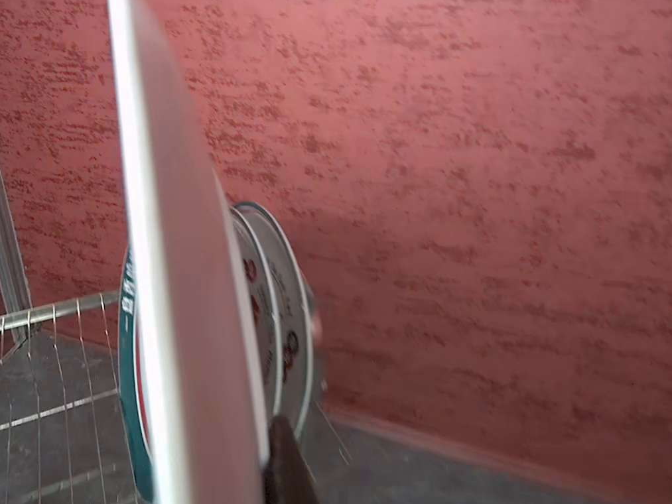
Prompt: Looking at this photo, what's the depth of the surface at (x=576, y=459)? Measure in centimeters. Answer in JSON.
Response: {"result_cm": 76.7}

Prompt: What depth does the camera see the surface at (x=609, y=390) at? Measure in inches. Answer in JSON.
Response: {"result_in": 27.5}

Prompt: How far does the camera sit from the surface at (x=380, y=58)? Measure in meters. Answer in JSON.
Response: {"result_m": 0.506}

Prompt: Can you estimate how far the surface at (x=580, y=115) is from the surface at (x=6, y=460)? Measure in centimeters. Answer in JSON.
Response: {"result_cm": 85.5}

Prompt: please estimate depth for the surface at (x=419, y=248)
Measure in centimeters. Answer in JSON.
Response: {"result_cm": 62.4}

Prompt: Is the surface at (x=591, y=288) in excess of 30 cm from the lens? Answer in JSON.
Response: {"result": true}

